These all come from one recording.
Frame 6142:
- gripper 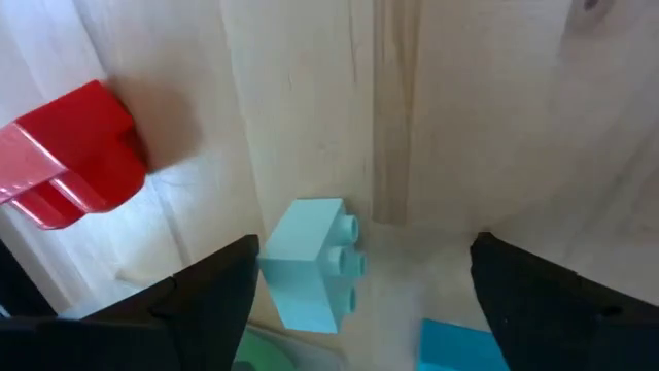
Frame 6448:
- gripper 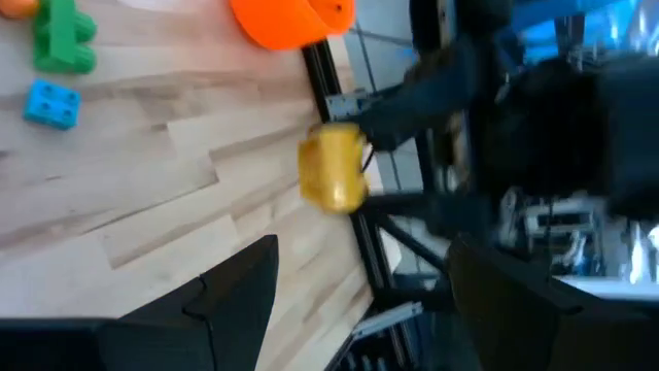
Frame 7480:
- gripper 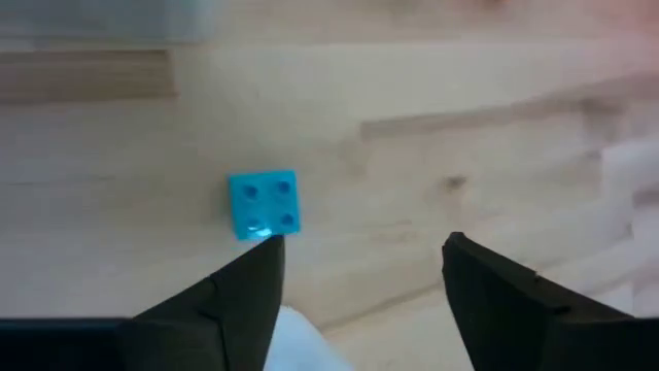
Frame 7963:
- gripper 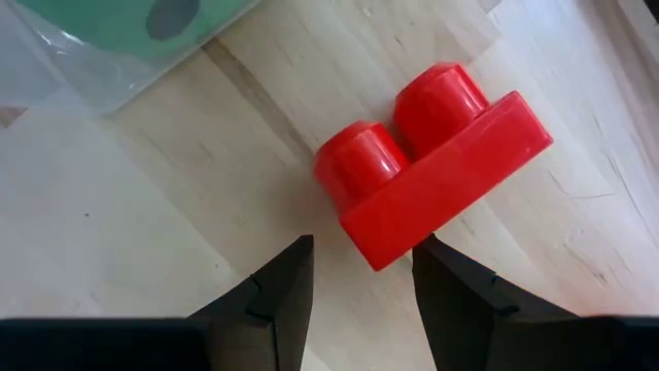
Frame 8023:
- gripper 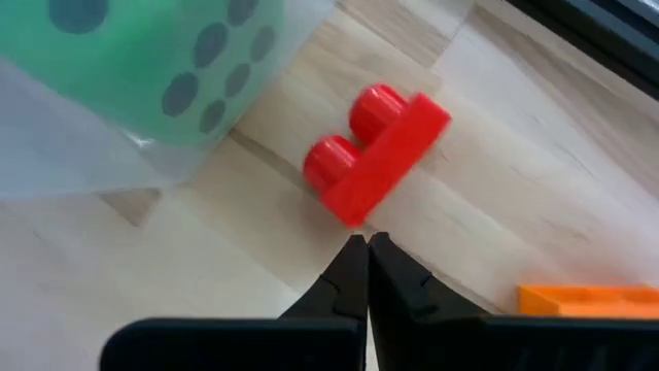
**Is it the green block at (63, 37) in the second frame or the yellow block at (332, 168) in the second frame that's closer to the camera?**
the yellow block

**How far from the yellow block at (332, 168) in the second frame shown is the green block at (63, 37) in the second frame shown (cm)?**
approx. 29.7 cm

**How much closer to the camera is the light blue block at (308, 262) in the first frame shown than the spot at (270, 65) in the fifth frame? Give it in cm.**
7.9 cm

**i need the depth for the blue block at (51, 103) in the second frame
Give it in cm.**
approx. 28.5 cm

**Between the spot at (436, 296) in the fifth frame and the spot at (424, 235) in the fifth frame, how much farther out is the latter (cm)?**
approx. 10.5 cm

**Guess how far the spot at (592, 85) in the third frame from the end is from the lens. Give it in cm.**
approx. 26.5 cm

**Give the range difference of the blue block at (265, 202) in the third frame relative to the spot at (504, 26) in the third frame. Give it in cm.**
approx. -6.8 cm

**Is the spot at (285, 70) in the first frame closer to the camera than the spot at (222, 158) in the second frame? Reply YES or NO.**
YES

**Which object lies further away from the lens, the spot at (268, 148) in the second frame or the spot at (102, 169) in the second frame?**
the spot at (268, 148) in the second frame

